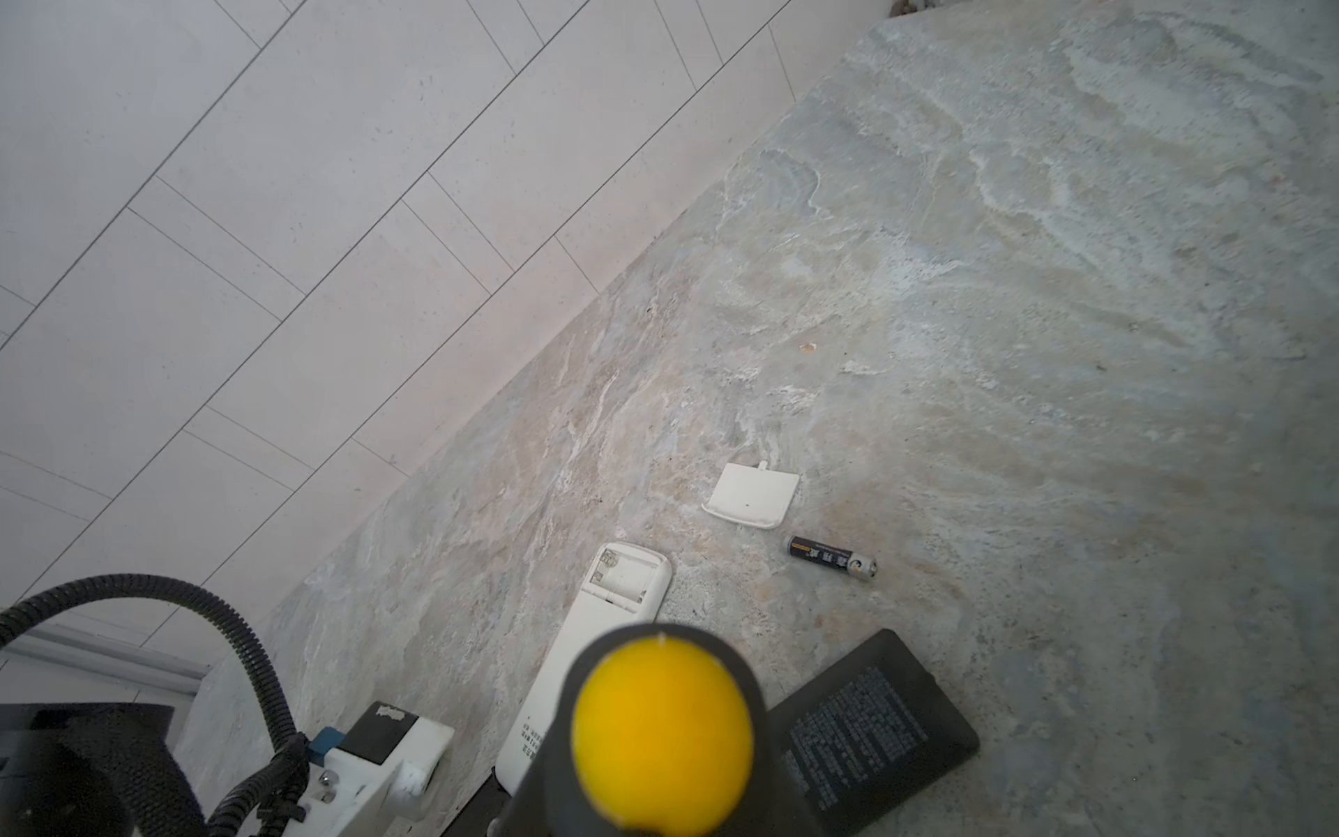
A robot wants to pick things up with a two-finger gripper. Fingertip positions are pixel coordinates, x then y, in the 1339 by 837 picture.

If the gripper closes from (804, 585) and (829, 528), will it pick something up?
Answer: Yes

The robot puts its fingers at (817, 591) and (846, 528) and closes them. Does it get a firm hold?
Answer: Yes

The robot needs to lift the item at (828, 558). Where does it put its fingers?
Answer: [[819, 592], [842, 528]]

